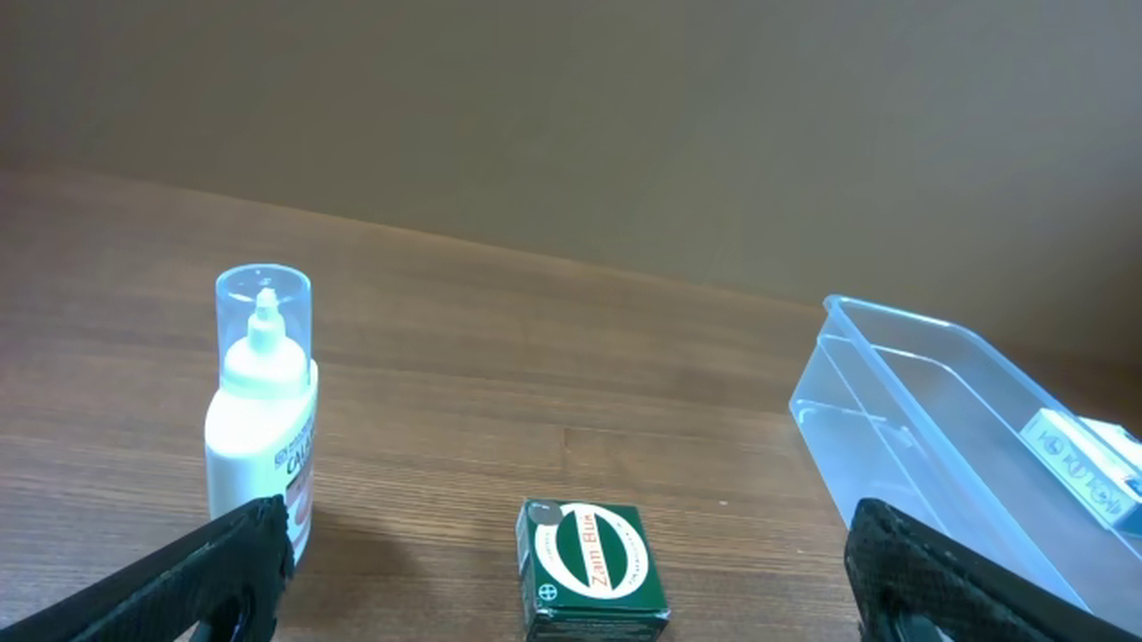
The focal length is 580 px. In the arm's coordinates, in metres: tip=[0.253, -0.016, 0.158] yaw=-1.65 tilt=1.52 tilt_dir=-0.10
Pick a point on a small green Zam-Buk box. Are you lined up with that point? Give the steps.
Small green Zam-Buk box: at (589, 573)
Where the gripper would land if lowered vertically: below the picture
Offset right in the picture ≈ 0.045 m
Offset up in the picture ≈ 0.104 m
Picture right, in the arm's axes = (cos(yaw), sin(yaw)) = (cos(-1.65), sin(-1.65)) = (-0.079, -0.997)
Picture up, in the arm's axes = (-sin(yaw), cos(yaw)) = (0.997, -0.079)
Move = offset right × picture right + offset up × picture up = 0.045 × (-0.079, -0.997) + 0.104 × (0.997, -0.079) = (0.100, -0.053) m
Target = tip + move = (0.253, -0.016) + (0.100, -0.053) = (0.353, -0.069) m
Distance to move = √(0.100² + (-0.053)²) = 0.113 m
Lined up (within 0.02 m)? 0.113 ≥ 0.02, so no
